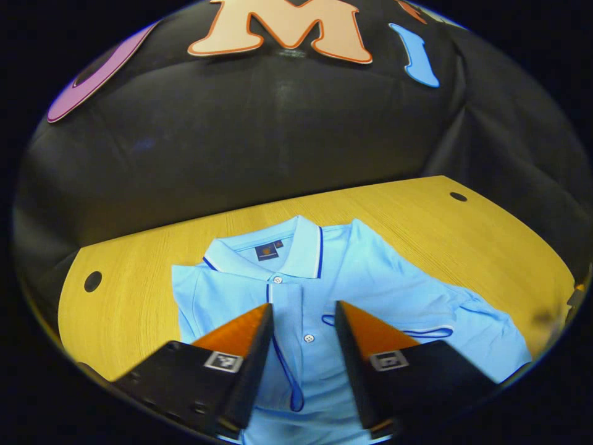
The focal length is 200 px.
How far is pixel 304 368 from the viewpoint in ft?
0.406

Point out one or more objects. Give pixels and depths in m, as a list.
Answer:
- light blue polo shirt (340, 278): 0.207 m
- wooden desk (451, 228): 0.267 m

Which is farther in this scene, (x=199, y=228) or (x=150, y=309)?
(x=199, y=228)

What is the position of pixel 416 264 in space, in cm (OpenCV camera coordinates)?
(15.2, 6.0, 21.4)

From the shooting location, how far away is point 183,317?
6.62 inches

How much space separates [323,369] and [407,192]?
41.5 centimetres

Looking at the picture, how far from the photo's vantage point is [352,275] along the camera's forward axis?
0.680ft

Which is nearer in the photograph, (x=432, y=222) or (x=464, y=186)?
(x=432, y=222)

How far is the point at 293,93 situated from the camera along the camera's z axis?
25.6cm

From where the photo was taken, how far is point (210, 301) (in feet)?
0.624

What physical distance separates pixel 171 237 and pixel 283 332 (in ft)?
0.920

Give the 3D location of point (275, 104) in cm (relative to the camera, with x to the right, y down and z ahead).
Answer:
(-3.5, -21.3, 26.1)

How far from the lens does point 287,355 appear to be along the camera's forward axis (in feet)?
0.433

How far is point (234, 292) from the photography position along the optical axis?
0.201 m

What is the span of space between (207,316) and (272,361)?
0.300 ft

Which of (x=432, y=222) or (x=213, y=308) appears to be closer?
(x=213, y=308)

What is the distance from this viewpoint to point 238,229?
0.319 m

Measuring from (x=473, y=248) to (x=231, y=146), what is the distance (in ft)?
1.421
